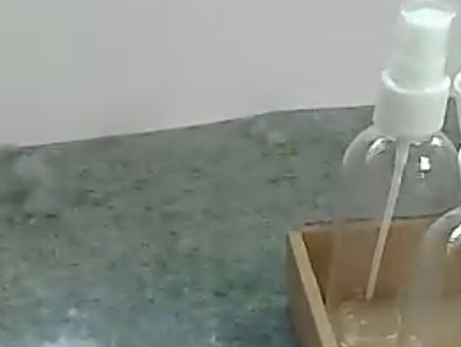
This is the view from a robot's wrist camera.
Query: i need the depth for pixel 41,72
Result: Estimated at 0.454 m.
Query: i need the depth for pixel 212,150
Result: Estimated at 0.469 m.
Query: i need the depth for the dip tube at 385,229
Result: Estimated at 0.307 m.
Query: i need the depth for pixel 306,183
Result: Estimated at 0.440 m.
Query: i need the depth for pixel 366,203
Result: Estimated at 0.301 m.
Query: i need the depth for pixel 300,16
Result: Estimated at 0.471 m.
